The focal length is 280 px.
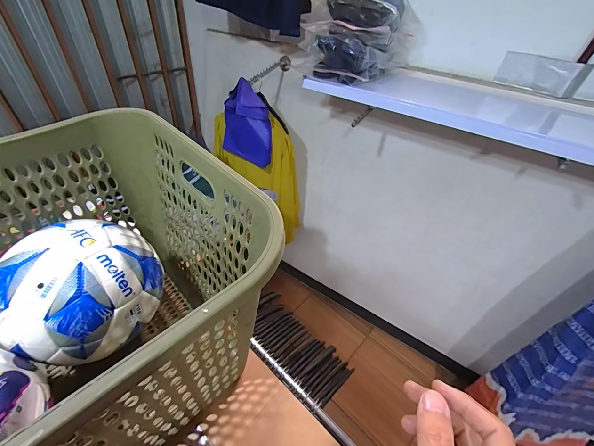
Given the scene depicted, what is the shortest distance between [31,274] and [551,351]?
1.328 meters

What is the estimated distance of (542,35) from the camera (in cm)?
85.6

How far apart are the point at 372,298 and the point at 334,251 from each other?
324 millimetres

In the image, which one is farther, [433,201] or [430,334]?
[430,334]

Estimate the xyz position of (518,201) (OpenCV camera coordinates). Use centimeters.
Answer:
(82.6, -8.0, 103.2)

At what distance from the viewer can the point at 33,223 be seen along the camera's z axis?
437 mm

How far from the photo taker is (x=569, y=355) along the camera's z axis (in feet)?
2.801

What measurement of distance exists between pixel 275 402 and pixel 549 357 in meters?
0.991

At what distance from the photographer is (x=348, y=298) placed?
5.210 ft

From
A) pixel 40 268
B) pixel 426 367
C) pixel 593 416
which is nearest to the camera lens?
pixel 40 268

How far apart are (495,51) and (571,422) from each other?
1.363m

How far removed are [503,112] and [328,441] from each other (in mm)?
1170

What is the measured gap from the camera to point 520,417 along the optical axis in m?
1.013

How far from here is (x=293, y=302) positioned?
5.591 ft

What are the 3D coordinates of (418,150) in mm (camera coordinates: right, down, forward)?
(511, -304, 1169)

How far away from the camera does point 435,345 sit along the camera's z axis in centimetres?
140.0

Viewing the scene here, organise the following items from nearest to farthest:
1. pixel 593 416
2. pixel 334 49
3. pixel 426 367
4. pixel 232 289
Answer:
pixel 232 289
pixel 334 49
pixel 593 416
pixel 426 367

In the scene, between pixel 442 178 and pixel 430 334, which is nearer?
pixel 442 178

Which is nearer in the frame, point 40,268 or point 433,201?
point 40,268

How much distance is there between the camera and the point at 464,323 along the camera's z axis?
4.235ft

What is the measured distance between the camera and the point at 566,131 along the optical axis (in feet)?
3.078

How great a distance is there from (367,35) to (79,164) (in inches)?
34.36

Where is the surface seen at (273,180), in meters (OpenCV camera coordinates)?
(-0.114, -0.209, 1.362)
